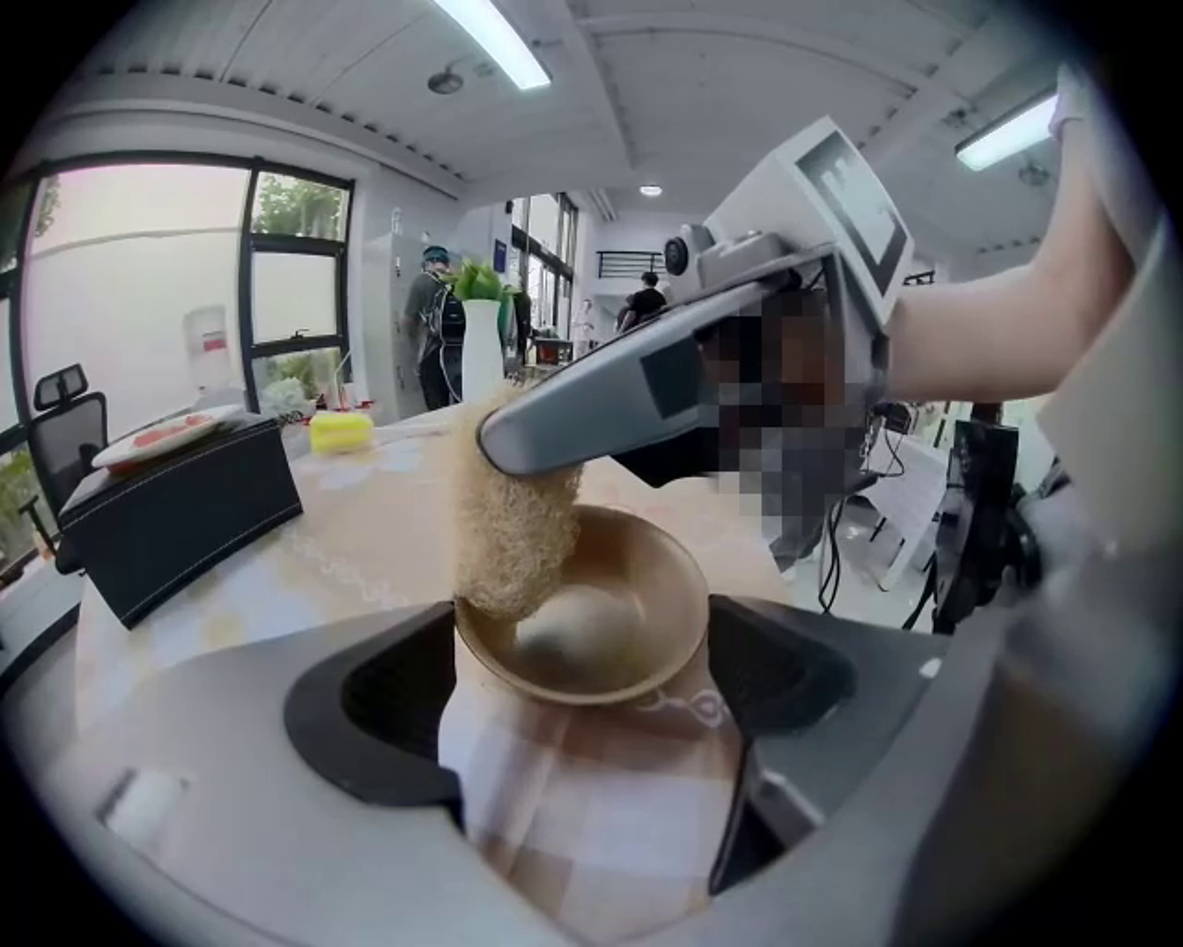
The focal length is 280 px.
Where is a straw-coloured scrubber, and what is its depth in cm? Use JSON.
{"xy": [514, 539], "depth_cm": 11.8}
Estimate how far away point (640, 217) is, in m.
4.305
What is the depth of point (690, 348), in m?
0.089
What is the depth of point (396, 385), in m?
1.970
